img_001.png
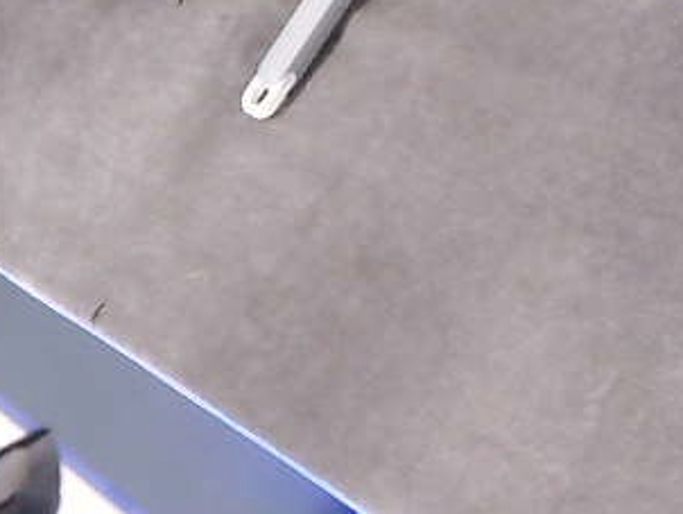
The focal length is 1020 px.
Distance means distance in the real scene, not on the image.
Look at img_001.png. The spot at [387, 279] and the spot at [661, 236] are 10.5 centimetres apart.
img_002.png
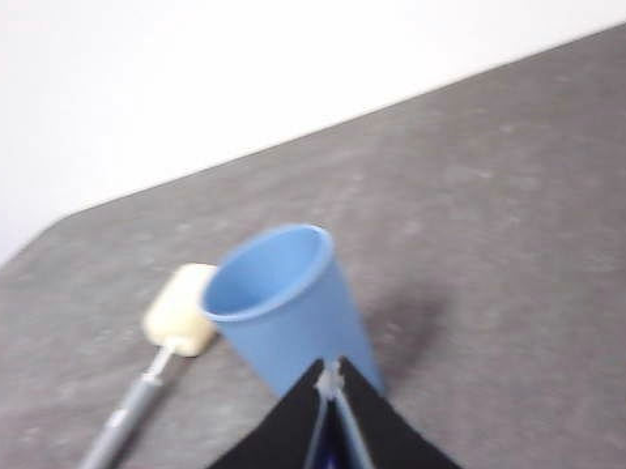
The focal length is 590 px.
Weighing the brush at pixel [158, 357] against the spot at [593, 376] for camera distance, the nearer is the spot at [593, 376].
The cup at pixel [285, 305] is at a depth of 29.0 centimetres.
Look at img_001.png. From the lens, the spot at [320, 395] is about 38.9 centimetres away.
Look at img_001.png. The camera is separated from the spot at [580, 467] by 33.4 centimetres.
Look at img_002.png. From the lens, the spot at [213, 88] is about 83.0 centimetres away.
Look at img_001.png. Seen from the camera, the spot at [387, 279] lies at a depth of 39.4 centimetres.
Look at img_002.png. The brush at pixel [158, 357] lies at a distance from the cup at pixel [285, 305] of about 23.1 centimetres.
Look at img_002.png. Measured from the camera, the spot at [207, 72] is 81.8 centimetres away.
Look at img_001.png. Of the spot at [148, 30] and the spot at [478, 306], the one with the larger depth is the spot at [148, 30].
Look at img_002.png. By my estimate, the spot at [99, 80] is 85.8 centimetres from the camera.
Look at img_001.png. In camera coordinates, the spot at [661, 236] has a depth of 34.9 centimetres.
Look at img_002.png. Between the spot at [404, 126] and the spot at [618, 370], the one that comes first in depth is the spot at [618, 370].
